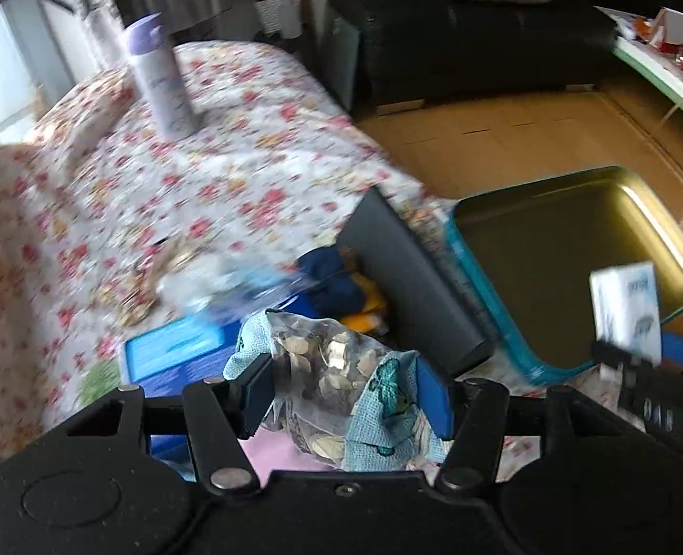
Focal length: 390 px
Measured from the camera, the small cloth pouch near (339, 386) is 13.2 centimeters away.
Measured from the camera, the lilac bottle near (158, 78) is 41.4 centimeters away.
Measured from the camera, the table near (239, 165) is 43.6 centimeters away.
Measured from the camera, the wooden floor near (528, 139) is 102.3 centimeters away.
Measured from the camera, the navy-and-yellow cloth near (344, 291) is 27.8 centimeters away.
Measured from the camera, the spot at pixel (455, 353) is 25.6 centimeters away.
